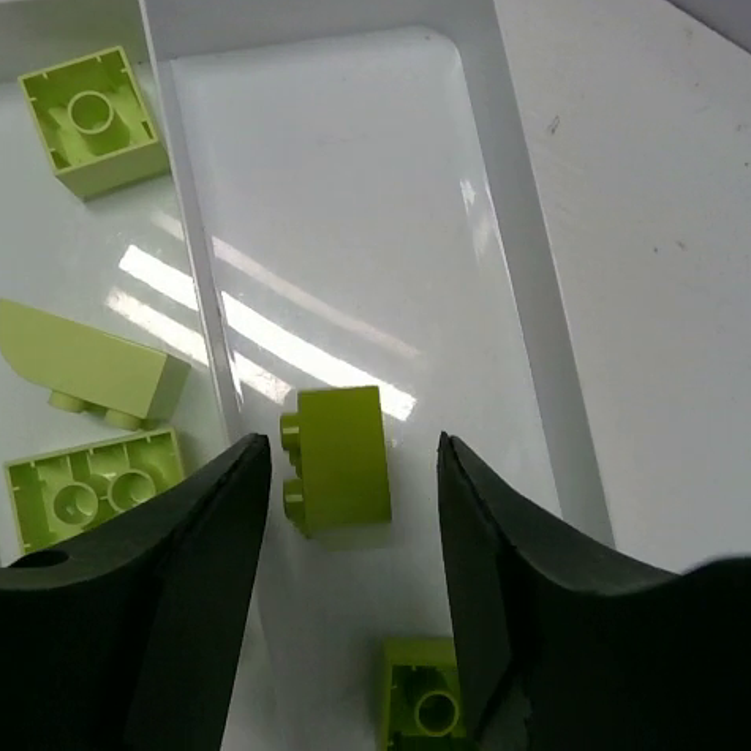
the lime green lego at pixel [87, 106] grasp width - 3.1 centimetres
